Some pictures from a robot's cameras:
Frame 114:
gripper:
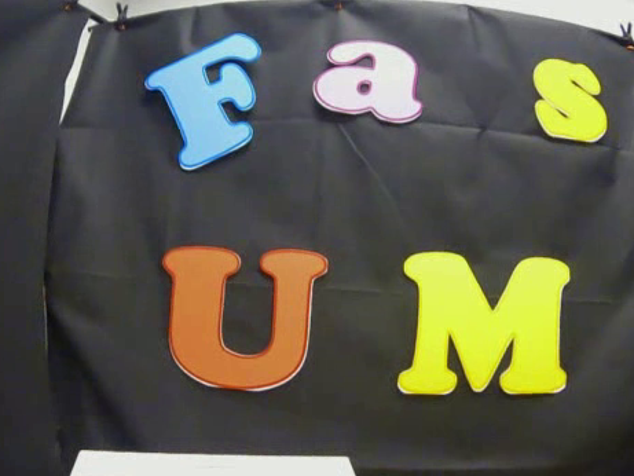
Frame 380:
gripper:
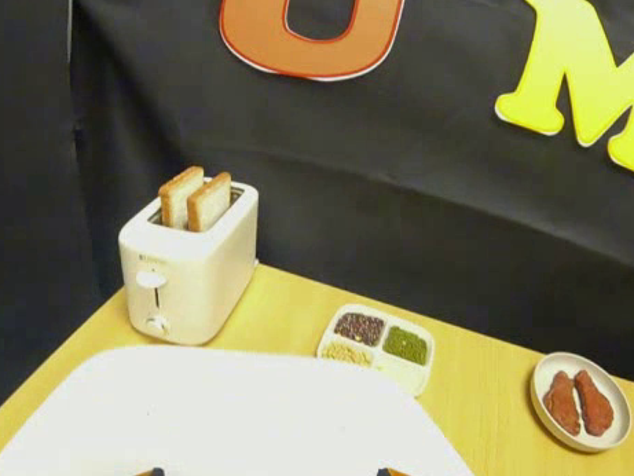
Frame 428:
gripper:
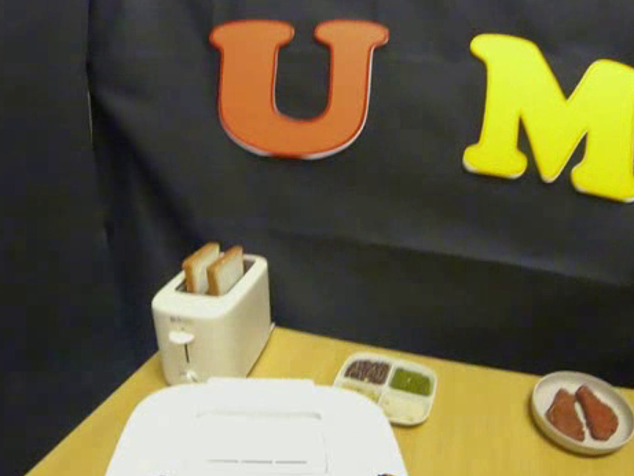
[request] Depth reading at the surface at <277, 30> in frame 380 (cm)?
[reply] roughly 59.1 cm
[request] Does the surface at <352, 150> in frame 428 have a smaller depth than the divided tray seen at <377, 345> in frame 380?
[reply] no
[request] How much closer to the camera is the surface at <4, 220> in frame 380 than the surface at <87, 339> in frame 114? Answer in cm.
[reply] 15.1 cm
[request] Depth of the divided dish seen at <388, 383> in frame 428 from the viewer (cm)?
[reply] roughly 58.2 cm
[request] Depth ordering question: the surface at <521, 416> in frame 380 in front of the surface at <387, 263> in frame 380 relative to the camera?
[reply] yes
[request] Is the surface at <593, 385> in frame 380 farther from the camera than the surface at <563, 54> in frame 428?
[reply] no
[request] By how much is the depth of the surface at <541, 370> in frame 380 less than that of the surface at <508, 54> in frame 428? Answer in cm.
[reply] 10.3 cm
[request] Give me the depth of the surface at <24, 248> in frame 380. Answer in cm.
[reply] roughly 63.9 cm
